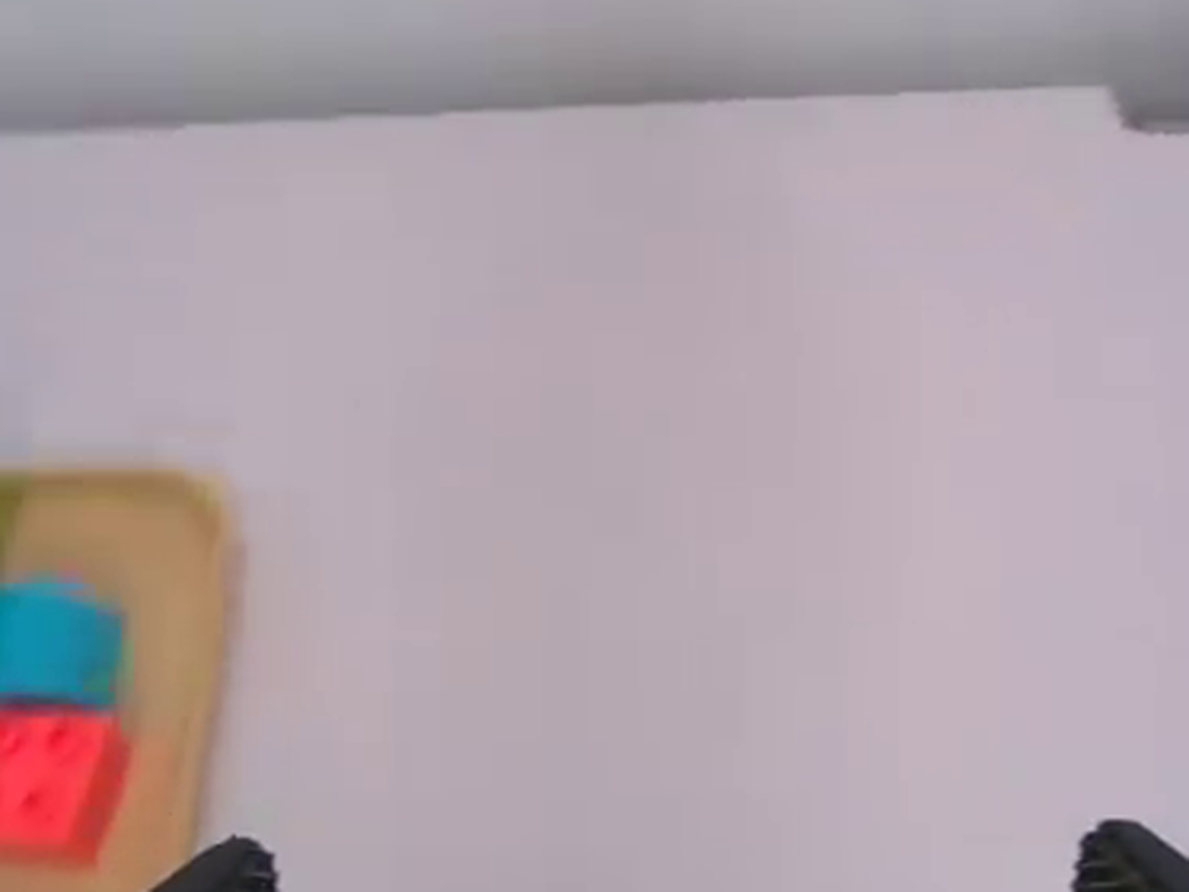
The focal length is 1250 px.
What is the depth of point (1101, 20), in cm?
49.6
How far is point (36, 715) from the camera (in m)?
0.302
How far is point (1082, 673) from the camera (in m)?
0.340
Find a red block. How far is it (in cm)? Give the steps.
Position in the image: (43, 782)
Opposite edges: (19, 855), (57, 704)
Size in pixels = sqrt((57 - 19)**2 + (855 - 704)**2) = 156 px
Real size ~ 3.6 cm
Distance = focal length * real size / size in pixels = 1250 * 3.6 / 156 = 28.8 cm
